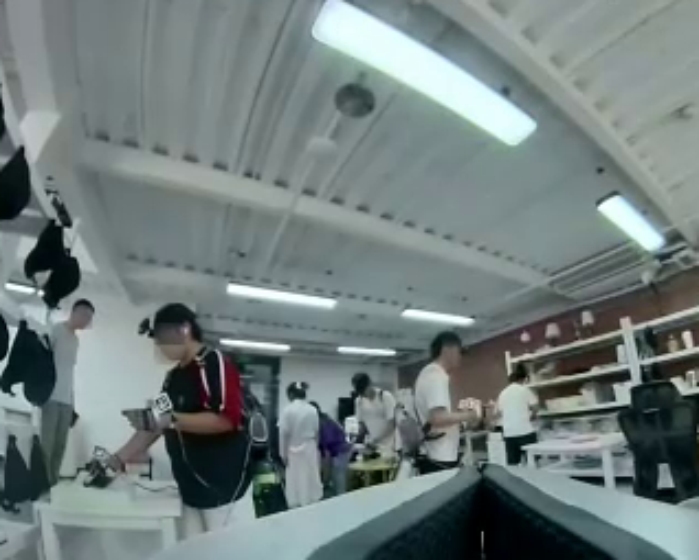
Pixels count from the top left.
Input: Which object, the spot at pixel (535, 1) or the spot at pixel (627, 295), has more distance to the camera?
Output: spot at pixel (627, 295)
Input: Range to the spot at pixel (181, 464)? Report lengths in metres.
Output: 1.44
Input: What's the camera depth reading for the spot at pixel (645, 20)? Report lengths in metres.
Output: 1.03
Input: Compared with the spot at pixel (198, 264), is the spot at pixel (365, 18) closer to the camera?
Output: yes
